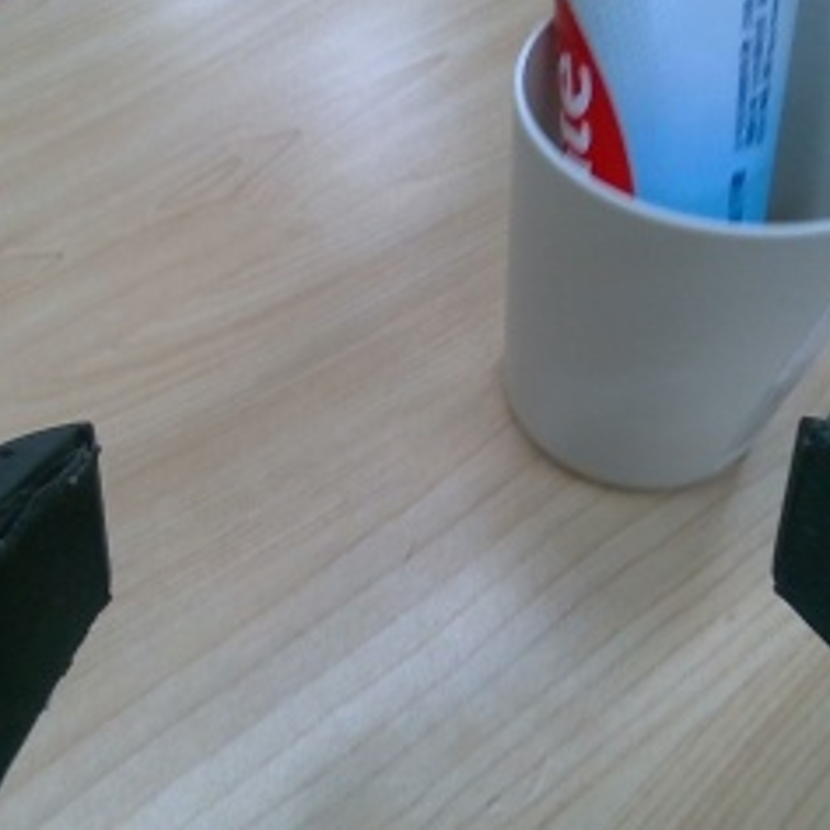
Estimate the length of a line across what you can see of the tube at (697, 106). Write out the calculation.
Physical size: about 4.0 cm
Edge pixels: (562, 106), (779, 106)
Size in pixels = 779 - 562 = 217 px
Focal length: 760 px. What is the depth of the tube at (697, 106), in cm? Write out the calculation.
Distance from the camera = focal length * physical size / size in pixels = 760 * 4.0 / 217 = 14.0 cm
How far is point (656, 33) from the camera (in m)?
0.132
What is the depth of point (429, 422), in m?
0.215
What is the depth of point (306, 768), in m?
0.169
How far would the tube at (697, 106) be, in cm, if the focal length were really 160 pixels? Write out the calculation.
Distance from the camera = focal length * physical size / size in pixels = 160 * 4.0 / 217 = 2.9 cm
